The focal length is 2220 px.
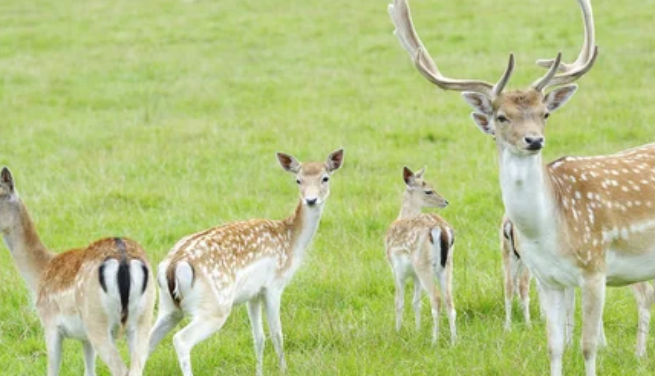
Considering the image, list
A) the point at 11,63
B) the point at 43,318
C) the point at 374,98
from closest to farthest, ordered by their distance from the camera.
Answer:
the point at 43,318, the point at 374,98, the point at 11,63

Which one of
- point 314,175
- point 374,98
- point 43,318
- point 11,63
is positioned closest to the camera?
point 43,318

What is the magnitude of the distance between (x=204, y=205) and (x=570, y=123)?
22.1 ft

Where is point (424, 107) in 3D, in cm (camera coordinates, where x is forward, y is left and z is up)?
(2874, -126, 104)

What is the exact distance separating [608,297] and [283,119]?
13.3 metres

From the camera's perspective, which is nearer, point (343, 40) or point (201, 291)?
point (201, 291)

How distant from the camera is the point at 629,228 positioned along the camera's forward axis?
11242 millimetres

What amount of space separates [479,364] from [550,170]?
1088 millimetres

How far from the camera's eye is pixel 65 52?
4044 cm

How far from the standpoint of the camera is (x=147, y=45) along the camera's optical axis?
4194 cm

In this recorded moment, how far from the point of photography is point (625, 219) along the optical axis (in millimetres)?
11258

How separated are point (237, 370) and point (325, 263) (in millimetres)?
3844

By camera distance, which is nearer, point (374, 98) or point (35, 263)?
point (35, 263)

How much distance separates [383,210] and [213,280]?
717cm

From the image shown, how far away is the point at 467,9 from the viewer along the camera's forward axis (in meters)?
46.8

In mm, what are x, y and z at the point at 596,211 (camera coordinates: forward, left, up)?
(11215, -1357, -120)

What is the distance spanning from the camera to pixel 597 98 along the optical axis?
2844cm

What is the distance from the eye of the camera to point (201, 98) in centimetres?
3154

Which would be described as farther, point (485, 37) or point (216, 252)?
point (485, 37)

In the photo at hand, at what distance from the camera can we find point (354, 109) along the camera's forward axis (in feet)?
95.9

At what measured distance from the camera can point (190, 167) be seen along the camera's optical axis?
76.8 feet

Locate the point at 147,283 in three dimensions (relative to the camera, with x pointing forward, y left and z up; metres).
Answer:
(10.32, 0.83, -0.44)

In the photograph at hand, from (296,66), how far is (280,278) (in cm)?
2302
